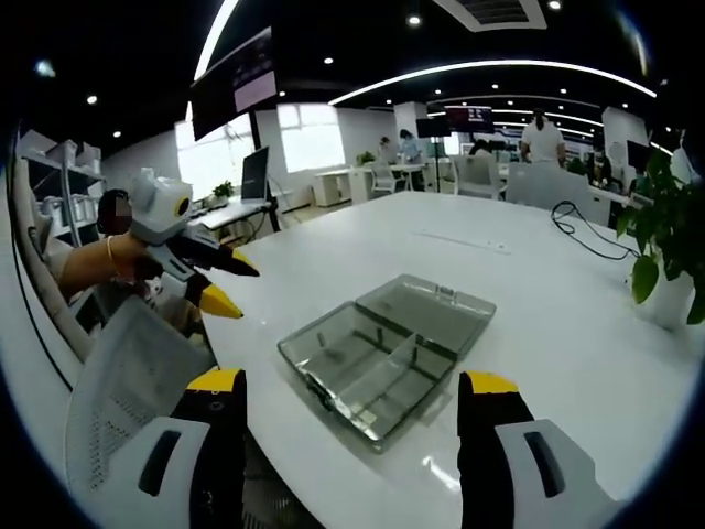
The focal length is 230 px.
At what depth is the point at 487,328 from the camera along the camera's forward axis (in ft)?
0.898

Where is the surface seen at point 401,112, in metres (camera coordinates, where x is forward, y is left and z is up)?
(4.930, -1.244, 4.049)

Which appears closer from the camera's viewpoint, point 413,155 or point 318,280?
point 318,280

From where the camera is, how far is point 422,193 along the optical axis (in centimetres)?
118.4

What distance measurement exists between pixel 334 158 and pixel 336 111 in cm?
129.0

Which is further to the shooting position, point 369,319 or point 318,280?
point 318,280

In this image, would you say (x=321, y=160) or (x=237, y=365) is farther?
(x=321, y=160)

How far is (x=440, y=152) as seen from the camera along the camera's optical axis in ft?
10.756

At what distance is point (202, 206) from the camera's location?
274.3cm

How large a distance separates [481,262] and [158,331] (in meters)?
0.571

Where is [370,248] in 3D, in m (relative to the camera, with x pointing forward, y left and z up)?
(0.576, -0.043, 0.054)

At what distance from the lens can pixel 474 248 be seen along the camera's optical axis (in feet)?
1.642

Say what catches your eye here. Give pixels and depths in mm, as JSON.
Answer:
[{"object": "box", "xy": [379, 348], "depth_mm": 280}]

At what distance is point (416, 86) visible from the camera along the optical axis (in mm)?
4003

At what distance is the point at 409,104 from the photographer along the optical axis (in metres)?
4.668

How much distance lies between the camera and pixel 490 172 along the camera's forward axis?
1676mm

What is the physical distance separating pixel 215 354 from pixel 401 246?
0.465 meters

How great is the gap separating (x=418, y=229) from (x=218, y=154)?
468.7 cm
